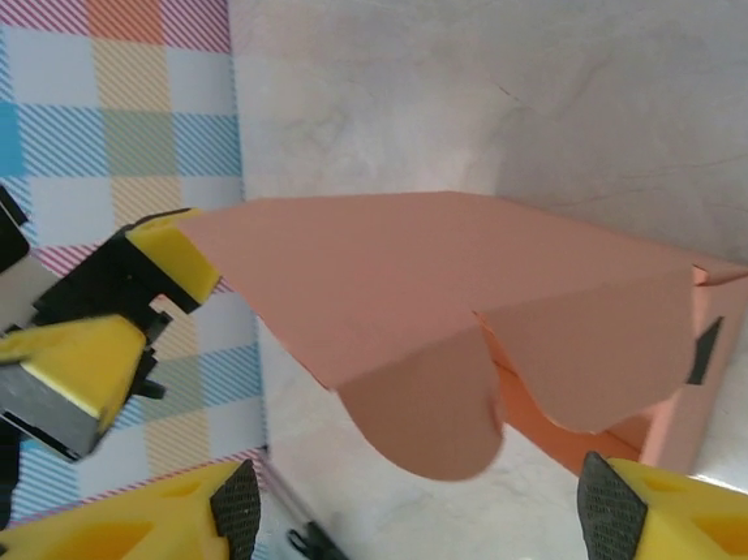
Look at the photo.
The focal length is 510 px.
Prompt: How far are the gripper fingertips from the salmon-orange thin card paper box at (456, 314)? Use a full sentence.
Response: The separation between the fingertips and the salmon-orange thin card paper box measures 0.045 meters.

